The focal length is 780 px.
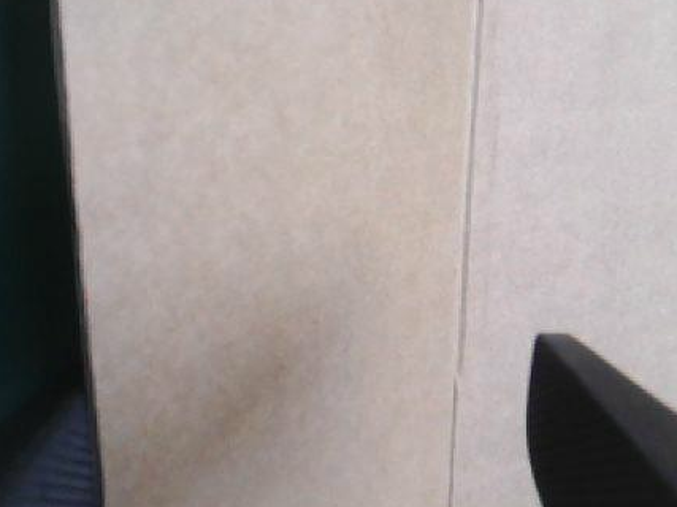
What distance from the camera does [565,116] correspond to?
194mm

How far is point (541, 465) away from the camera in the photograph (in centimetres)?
11.7

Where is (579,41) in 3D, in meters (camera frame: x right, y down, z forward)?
(0.058, -0.051, 0.188)

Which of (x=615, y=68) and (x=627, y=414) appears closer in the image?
(x=627, y=414)

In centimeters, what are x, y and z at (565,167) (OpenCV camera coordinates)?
(5.8, -2.2, 20.0)

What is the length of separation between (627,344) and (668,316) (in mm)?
17

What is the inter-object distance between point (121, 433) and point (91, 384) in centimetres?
1.1

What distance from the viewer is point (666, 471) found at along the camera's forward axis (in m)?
0.082

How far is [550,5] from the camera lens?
0.591 feet

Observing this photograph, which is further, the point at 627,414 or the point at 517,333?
the point at 517,333

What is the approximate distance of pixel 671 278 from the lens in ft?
0.772

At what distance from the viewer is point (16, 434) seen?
3.60 inches

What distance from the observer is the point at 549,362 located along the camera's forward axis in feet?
0.362

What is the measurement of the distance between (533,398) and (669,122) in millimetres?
125

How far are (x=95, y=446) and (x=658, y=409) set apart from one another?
2.78 inches

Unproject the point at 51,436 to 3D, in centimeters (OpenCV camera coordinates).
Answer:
(-3.3, 2.1, 9.2)

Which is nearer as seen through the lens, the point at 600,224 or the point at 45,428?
the point at 45,428

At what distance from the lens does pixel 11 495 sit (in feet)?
0.267

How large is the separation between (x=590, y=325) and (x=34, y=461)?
0.173m

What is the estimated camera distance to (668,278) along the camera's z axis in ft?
0.769

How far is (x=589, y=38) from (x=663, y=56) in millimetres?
27
